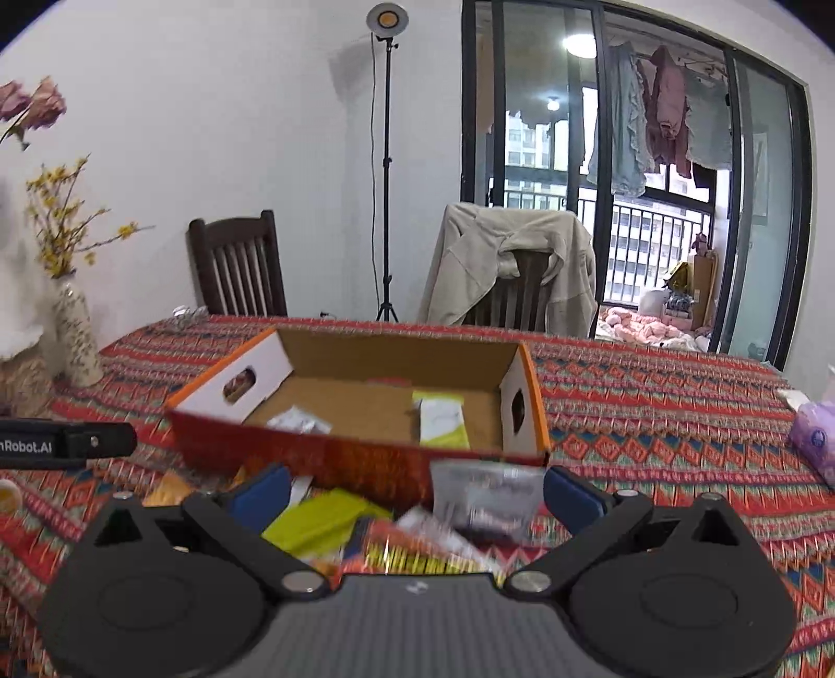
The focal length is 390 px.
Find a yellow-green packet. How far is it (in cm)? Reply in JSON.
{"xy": [441, 420], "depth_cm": 38.1}
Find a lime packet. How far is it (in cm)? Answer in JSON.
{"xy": [318, 521], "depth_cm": 23.4}
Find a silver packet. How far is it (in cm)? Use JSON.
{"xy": [485, 495], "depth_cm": 25.6}
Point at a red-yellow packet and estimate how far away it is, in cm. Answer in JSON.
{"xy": [417, 547], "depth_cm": 19.1}
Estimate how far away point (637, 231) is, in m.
3.120
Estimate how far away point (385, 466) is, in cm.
27.6
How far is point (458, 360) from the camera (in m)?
0.473
